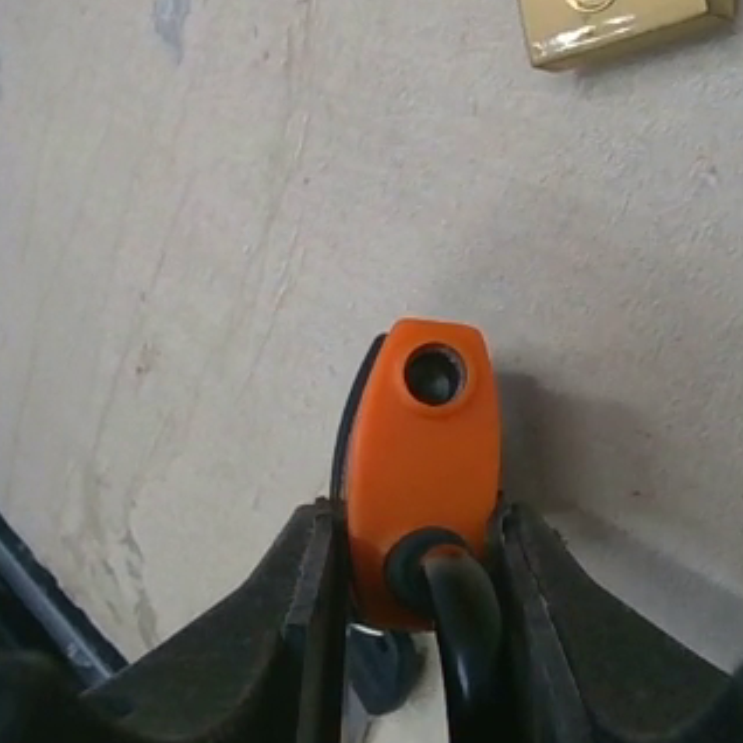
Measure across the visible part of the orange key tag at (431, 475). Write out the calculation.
Actual size ~ 2.2 cm
Opposite edges: (341, 467), (497, 482)
Apparent size = sqrt((497 - 341)**2 + (482 - 467)**2) = 157 px
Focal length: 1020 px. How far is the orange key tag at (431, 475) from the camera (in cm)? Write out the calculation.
Depth = focal length * actual size / apparent size = 1020 * 2.2 / 157 = 14.3 cm
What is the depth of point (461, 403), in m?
0.14
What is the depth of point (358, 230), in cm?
20.4
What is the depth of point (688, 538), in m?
0.16
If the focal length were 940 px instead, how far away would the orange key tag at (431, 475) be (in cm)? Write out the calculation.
Depth = focal length * actual size / apparent size = 940 * 2.2 / 157 = 13.2 cm
